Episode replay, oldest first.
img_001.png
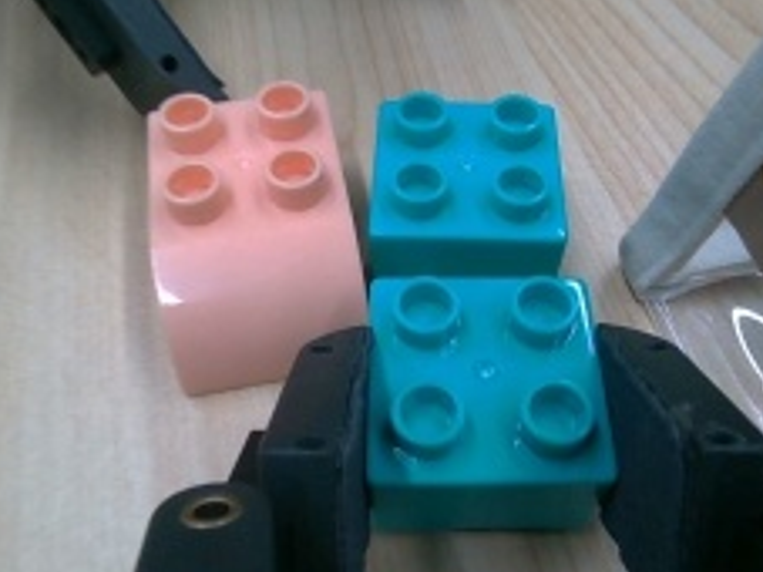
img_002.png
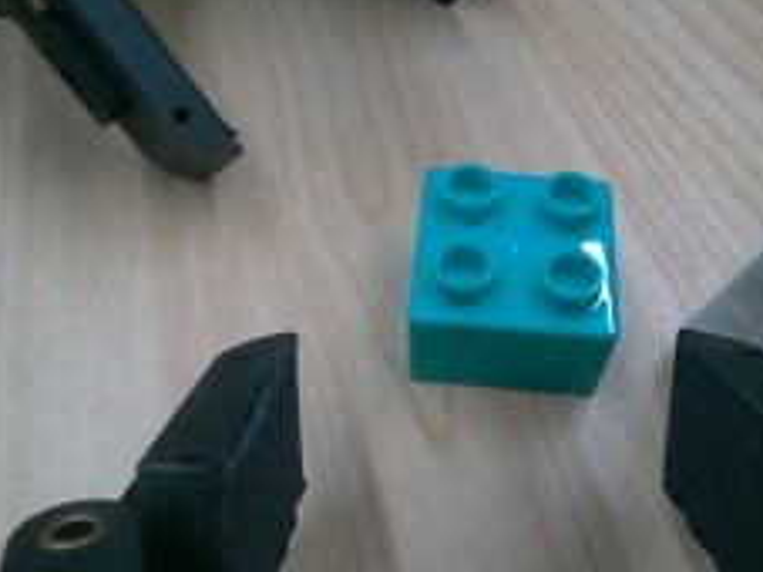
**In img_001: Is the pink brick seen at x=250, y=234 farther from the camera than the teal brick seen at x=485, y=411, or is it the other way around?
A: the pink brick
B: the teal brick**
A: the pink brick

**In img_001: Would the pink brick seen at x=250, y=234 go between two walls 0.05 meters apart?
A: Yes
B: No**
A: Yes

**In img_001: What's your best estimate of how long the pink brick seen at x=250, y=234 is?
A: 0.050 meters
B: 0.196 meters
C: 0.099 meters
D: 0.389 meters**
A: 0.050 meters

